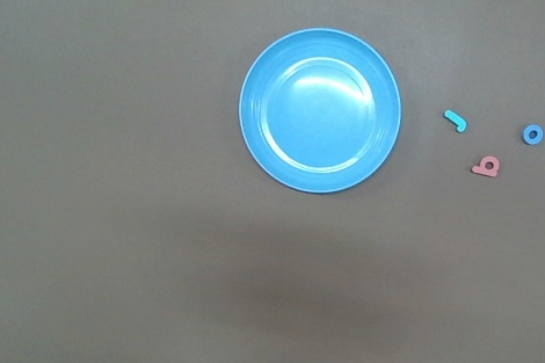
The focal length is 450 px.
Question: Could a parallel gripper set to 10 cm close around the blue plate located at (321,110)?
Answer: no

